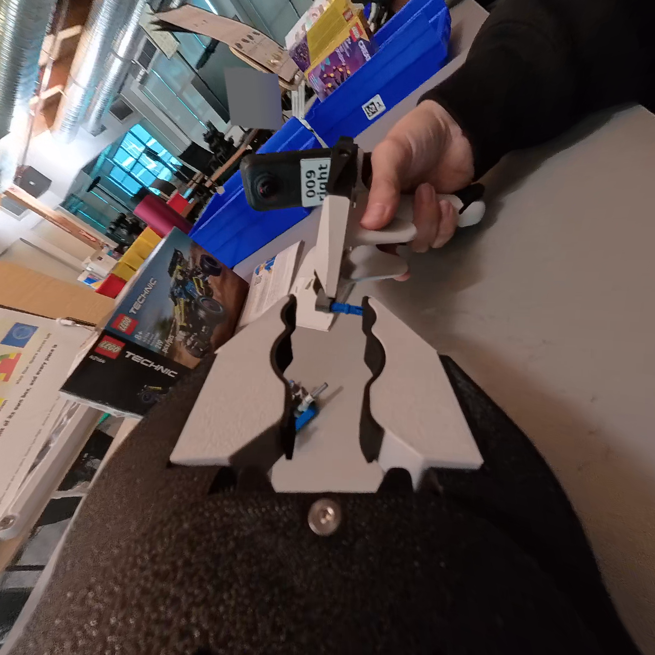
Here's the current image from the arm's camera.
Given the spot at pixel (200, 252) and the spot at pixel (453, 23), the farther one from the lens is the spot at pixel (453, 23).
The range from the camera to the spot at pixel (312, 15) is 0.505 m.
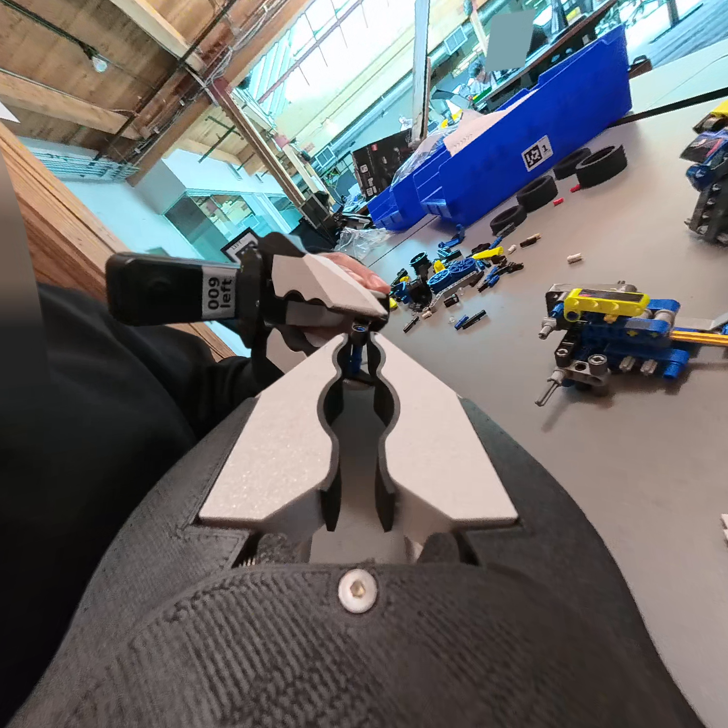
Given the spot at pixel (177, 177) and the spot at pixel (34, 438), the farther one from the lens is the spot at pixel (177, 177).
The range from the camera to the spot at pixel (459, 684) is 0.041 m.
